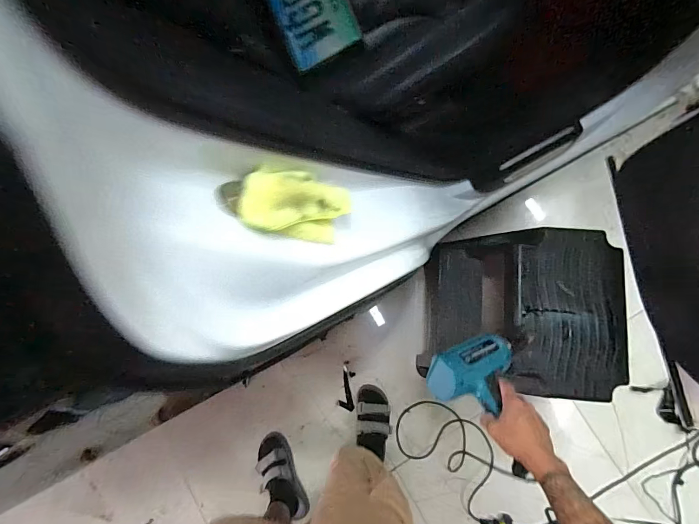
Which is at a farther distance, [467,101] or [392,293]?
[392,293]

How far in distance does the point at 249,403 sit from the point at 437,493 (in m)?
0.662

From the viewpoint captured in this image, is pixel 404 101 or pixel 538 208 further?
pixel 538 208

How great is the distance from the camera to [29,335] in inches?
10.85

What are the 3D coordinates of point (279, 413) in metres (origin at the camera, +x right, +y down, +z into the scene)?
(-0.229, 0.497, 1.214)

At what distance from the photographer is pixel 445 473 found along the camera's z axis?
1163mm

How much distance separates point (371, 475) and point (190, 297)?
0.519 metres

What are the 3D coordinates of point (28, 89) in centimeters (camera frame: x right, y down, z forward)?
(-16.2, -8.7, 18.7)

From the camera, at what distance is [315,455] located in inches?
46.55

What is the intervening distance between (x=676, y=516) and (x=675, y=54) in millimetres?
1296

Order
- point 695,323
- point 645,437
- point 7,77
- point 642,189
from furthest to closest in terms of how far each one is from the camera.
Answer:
point 645,437
point 642,189
point 695,323
point 7,77

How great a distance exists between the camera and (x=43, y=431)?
11.96 inches

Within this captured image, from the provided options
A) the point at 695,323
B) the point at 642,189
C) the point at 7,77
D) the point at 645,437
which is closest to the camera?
the point at 7,77

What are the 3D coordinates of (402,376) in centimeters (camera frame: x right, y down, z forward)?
(17.6, 37.9, 122.1)

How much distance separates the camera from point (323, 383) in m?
1.227

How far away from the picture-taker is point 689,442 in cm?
117.9

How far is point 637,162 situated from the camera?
73.8 centimetres

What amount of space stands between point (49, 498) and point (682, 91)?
6.716 feet

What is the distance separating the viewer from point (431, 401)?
119.8cm

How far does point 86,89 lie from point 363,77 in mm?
574

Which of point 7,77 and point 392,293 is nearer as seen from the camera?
point 7,77

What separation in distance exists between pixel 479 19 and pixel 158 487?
1.573m

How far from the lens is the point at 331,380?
1.228 meters
